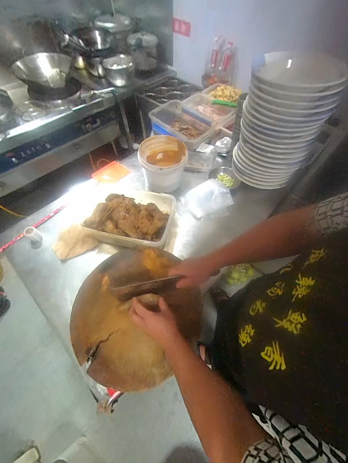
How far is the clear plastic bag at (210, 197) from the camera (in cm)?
87.8
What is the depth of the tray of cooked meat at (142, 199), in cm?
75.4
